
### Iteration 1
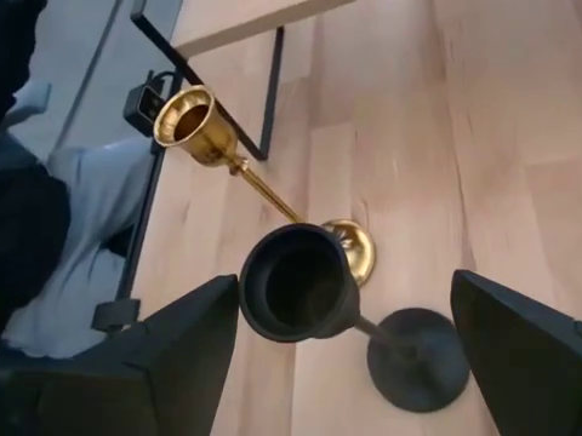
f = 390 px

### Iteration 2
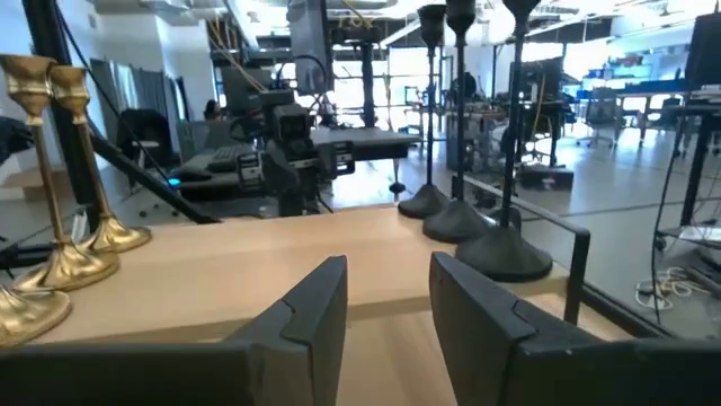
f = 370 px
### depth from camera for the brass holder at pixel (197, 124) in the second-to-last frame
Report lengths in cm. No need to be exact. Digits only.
18

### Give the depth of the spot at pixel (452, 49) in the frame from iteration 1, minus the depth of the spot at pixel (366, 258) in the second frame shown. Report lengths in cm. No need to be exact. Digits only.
7

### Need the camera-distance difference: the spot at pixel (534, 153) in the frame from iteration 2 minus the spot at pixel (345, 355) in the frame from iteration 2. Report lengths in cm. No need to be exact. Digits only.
415

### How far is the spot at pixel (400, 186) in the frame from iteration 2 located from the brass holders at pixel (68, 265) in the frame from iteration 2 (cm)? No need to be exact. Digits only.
123

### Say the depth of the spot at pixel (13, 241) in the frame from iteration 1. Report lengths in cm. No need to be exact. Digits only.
69

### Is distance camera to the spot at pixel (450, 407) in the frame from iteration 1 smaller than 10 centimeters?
no

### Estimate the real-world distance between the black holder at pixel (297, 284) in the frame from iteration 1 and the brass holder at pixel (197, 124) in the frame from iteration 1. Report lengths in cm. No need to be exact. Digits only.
10

